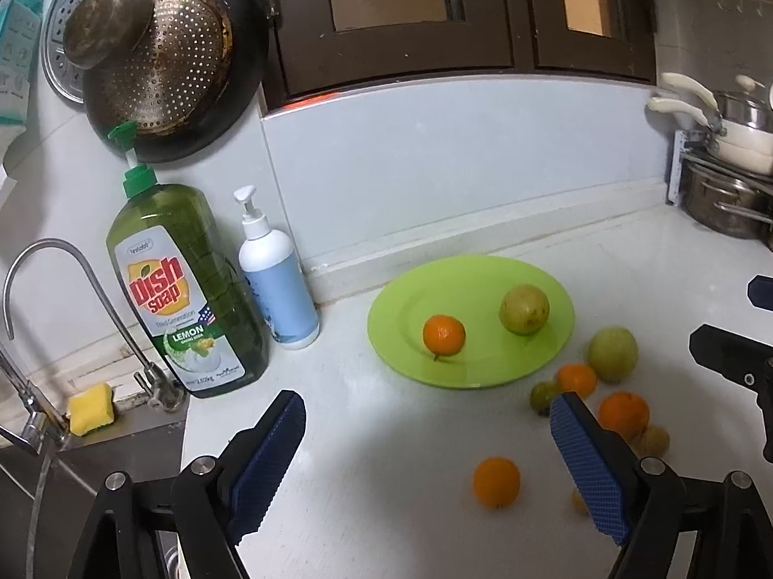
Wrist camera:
Within the frame, could more equal-width items be lined up side by side to the right of the yellow-green fruit at column 524, row 309 than to its left?

no

Where should a highlight box go to cover the yellow-green fruit at column 524, row 309, right or left?

right

